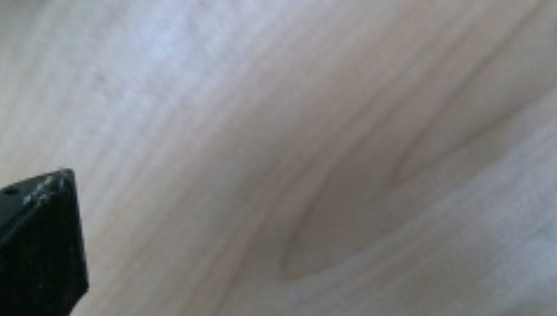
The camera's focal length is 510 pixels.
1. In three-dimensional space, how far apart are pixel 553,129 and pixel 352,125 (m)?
0.047
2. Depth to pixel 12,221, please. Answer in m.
0.073
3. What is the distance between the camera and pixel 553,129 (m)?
0.118
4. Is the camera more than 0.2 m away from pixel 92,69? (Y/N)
N
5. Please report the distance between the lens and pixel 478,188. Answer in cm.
12.4
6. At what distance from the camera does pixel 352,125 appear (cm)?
12.5
